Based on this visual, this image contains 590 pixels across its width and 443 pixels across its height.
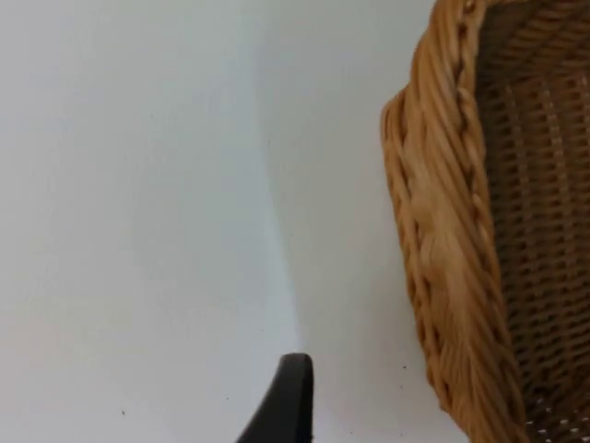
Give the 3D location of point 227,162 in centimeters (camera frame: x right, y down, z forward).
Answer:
(-2.6, -2.5, 20.9)

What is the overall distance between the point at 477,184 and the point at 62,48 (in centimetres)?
14.1

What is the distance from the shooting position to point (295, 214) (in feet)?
0.71

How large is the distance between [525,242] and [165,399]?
156 millimetres

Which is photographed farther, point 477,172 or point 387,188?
point 387,188

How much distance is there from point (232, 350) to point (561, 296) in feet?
0.47

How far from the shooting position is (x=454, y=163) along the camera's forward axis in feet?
0.54

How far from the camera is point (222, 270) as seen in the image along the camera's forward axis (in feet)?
0.67

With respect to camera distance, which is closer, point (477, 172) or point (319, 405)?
point (477, 172)

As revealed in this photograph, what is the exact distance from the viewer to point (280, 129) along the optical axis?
0.713 feet

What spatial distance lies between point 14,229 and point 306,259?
3.99 inches

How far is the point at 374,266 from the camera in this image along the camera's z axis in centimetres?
23.1

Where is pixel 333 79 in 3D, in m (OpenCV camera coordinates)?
(0.014, -0.061, 0.228)

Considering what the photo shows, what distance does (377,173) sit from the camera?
0.764 ft

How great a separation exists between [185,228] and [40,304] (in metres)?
0.05

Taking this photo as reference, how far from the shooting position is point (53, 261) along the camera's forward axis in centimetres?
18.5

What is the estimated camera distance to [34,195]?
18.4cm

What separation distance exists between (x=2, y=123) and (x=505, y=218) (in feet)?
0.62

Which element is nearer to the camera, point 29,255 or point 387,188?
point 29,255

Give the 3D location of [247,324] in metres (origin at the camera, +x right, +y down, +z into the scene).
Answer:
(-0.019, 0.034, 0.208)

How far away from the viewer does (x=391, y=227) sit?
0.769ft
